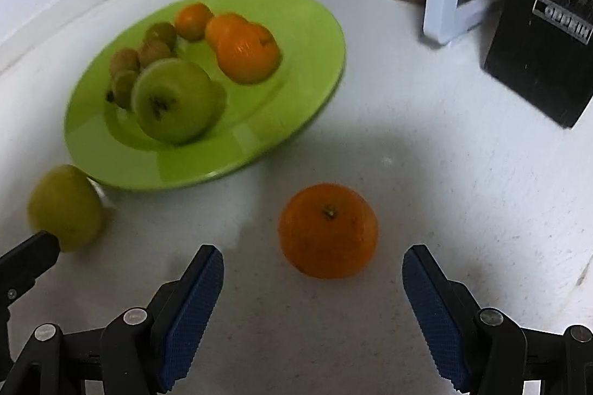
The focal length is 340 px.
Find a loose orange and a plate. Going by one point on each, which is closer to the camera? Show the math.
Loose orange: pixel (328, 230), depth: about 12.8 cm
Plate: pixel (309, 57), depth: about 22.1 cm
Depths: 12.8 < 22.1
Closer: loose orange
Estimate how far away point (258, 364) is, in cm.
12.7
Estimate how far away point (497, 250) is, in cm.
14.7
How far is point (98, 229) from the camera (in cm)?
15.9
